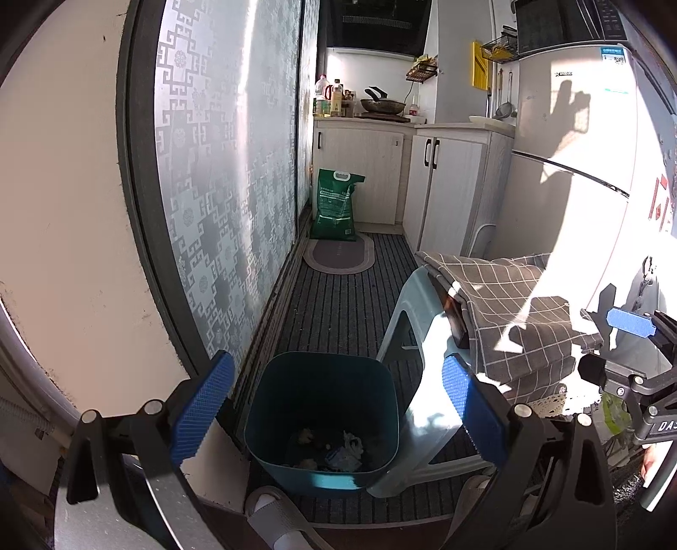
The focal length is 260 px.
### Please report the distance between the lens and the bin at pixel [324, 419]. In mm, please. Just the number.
558

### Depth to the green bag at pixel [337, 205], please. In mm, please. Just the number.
1459

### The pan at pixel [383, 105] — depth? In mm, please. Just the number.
1371

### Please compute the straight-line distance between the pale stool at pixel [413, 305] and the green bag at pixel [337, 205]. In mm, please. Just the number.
1153

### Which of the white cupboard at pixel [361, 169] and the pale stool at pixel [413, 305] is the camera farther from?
white cupboard

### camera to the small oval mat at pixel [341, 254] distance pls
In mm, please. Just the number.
1390

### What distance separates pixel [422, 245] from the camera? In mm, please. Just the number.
1172

